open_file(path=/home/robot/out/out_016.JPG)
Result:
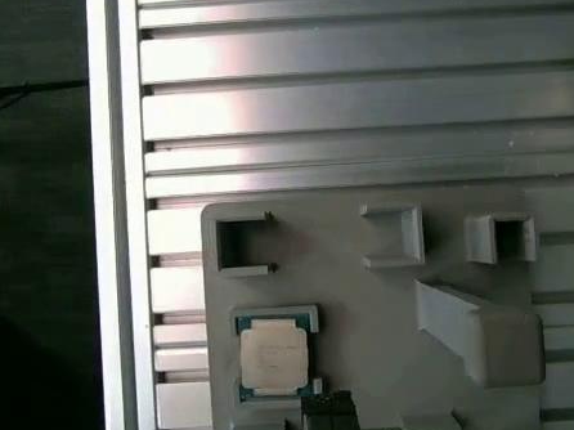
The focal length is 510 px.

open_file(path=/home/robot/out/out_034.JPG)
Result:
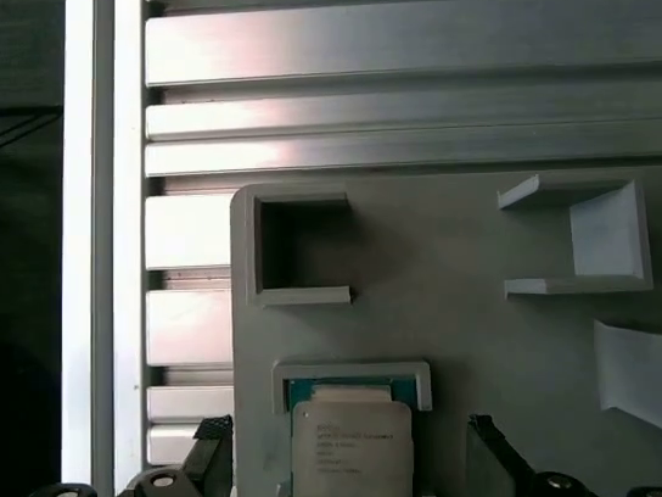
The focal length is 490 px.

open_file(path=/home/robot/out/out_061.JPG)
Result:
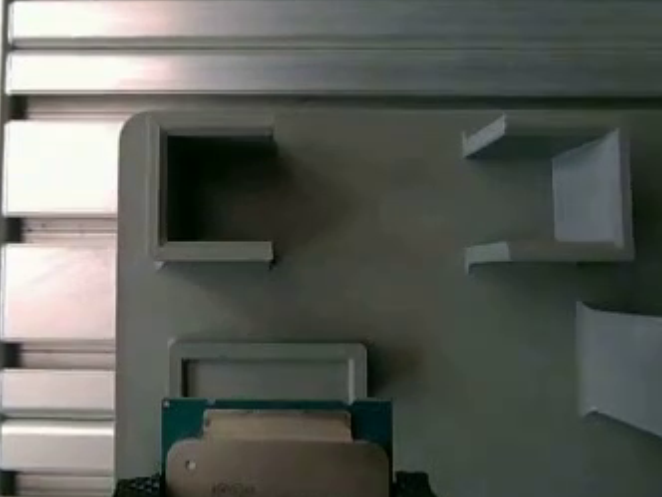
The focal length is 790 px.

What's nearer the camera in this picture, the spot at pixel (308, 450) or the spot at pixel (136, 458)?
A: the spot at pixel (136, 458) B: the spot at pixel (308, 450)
B

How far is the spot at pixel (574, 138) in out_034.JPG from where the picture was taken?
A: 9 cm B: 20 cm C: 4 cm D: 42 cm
B

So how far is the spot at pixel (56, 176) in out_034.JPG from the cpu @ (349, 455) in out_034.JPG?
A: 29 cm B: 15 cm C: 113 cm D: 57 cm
C

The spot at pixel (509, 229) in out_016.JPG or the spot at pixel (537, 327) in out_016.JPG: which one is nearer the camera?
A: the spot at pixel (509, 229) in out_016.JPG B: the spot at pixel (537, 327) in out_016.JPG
B

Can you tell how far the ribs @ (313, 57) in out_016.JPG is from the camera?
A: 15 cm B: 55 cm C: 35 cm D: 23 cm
C

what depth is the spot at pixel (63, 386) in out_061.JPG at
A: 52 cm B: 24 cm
B

